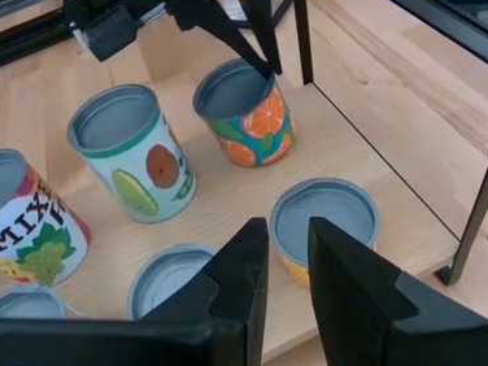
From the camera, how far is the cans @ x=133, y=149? about 266 mm
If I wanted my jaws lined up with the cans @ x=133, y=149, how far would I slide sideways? left: 83 mm
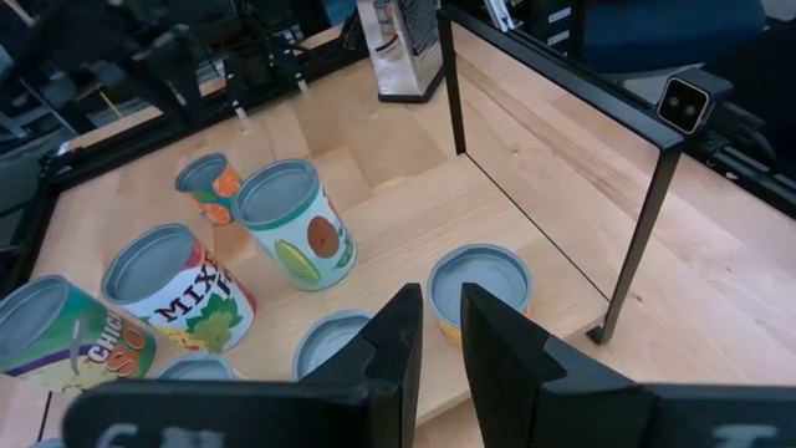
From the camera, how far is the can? about 252 mm
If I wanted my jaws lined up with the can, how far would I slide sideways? left: 154 mm
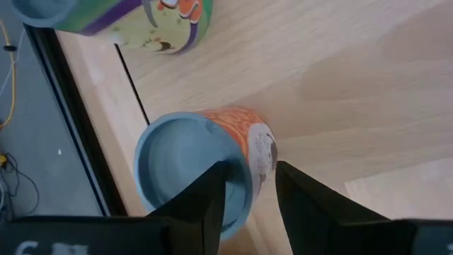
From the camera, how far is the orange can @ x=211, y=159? about 108 mm
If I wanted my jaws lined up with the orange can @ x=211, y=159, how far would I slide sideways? left: 18 mm
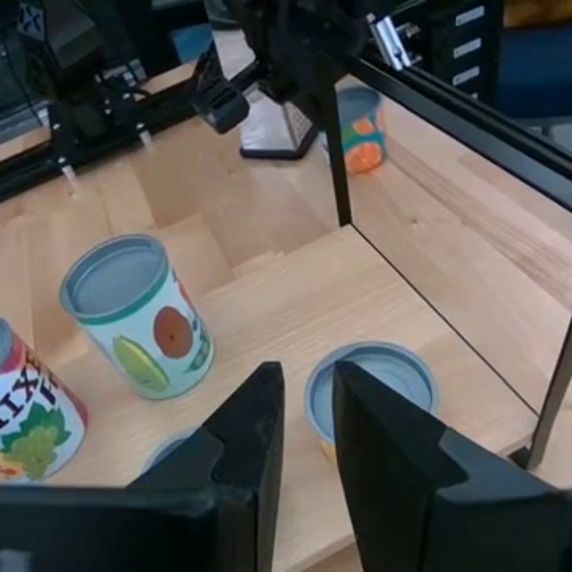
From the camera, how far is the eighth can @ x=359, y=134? about 495 mm
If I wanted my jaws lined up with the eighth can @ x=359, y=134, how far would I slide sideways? right: 87 mm
